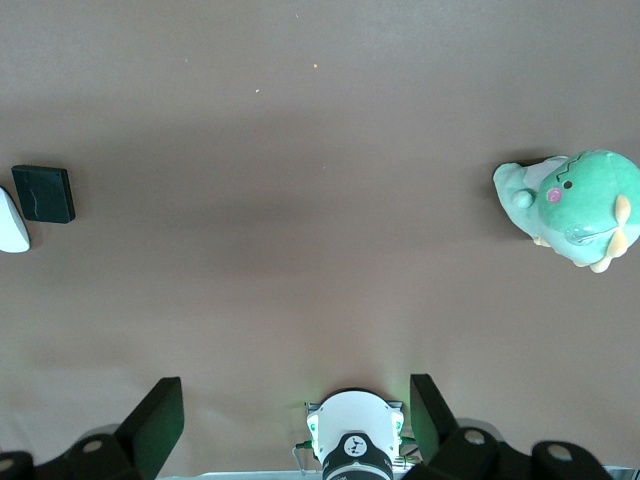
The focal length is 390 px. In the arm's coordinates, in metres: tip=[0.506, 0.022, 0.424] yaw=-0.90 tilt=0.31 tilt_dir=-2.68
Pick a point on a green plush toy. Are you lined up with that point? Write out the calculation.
Green plush toy: at (575, 206)
Going straight down, the gripper lands at: (330, 161)
Offset right in the image ≈ 0.260 m
Offset up in the image ≈ -0.012 m
Image right, in the arm's axes = (cos(yaw), sin(yaw)) = (cos(-0.90), sin(-0.90)) = (0.622, -0.783)
Image up, in the arm's axes = (-sin(yaw), cos(yaw)) = (0.783, 0.622)
Move = offset right × image right + offset up × image up = 0.260 × (0.622, -0.783) + (-0.012) × (0.783, 0.622) = (0.152, -0.211) m
New position = tip + move = (0.506, 0.022) + (0.152, -0.211) = (0.658, -0.189) m
Length of the move = √(0.152² + (-0.211)²) = 0.260 m
Lined up (within 0.02 m)? 0.260 ≥ 0.02, so no
